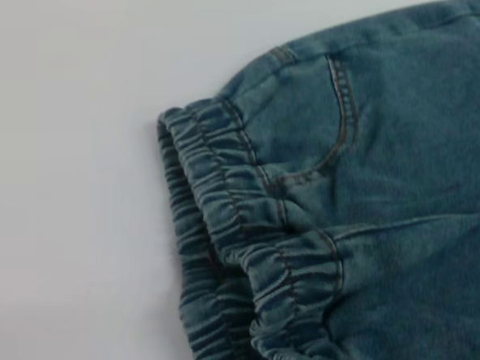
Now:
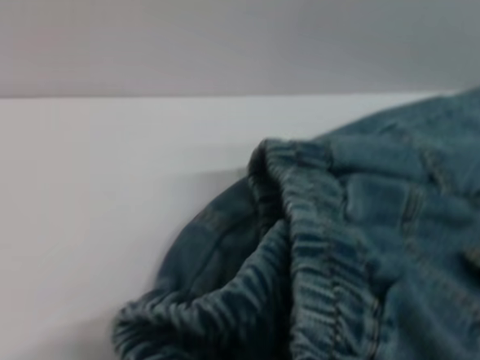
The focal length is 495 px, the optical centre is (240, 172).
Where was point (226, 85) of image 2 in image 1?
out of view
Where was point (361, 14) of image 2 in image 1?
out of view
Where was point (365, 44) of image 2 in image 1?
out of view
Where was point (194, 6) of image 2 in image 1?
out of view
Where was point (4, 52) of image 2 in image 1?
out of view
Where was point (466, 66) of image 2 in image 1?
out of view
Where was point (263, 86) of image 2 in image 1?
out of view
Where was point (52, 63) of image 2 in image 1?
out of view
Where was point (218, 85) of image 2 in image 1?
out of view
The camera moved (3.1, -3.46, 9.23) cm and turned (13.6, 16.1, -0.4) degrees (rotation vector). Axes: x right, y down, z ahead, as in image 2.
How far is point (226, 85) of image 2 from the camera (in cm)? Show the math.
Match in image 1: out of view, so can't triangulate
Estimated depth ≈ 37.4 cm
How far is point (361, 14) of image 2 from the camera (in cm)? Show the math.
Match in image 1: out of view, so can't triangulate
Estimated depth ≈ 36.9 cm
